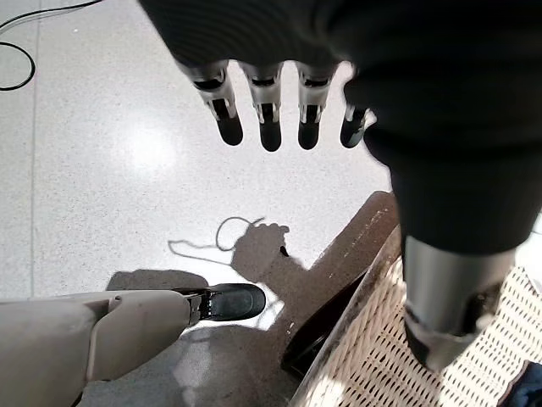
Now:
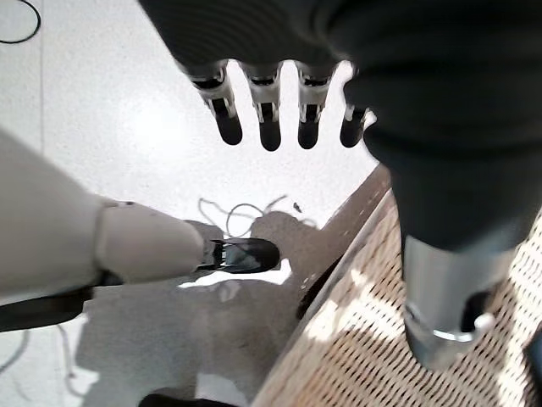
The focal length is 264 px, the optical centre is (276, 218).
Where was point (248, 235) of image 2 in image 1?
[234, 281]
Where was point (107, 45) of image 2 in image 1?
[100, 93]
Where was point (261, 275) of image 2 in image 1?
[246, 321]
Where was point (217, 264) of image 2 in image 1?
[203, 315]
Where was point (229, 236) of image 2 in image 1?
[215, 283]
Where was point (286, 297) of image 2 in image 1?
[271, 344]
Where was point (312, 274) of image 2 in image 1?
[297, 320]
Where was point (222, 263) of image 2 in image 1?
[208, 312]
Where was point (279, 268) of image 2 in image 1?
[265, 313]
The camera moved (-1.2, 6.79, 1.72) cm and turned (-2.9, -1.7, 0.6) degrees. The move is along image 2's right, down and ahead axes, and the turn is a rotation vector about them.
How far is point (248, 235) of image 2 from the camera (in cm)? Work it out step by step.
In image 1: (234, 281)
Lens distortion: small
With the camera's turn undone = (234, 281) rotated by (2.9, 1.7, -0.6) degrees = (243, 267)
Parallax in y = 267 − 235 = 32 px
Pixels from centre = 267 − 218 = 49 px
Depth = (focal length × move down − pixels from centre × move ahead) / parallax = (264 × 6.79 − 49 × 1.72) / 32 = (1792.56 − 84.28) / 32 = 1708.28 / 32 = 53.4 cm
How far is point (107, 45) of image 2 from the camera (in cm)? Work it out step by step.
In image 1: (100, 93)
Lens distortion: small
With the camera's turn undone = (100, 93) rotated by (2.9, 1.7, -0.6) degrees = (105, 81)
Parallax in y = 81 − 45 = 36 px
Pixels from centre = 81 − 218 = -137 px
Depth = (focal length × move down − pixels from centre × move ahead) / parallax = (264 × 6.79 − (-137) × 1.72) / 36 = (1792.56 − (-235.64)) / 36 = 2028.2 / 36 = 56.3 cm
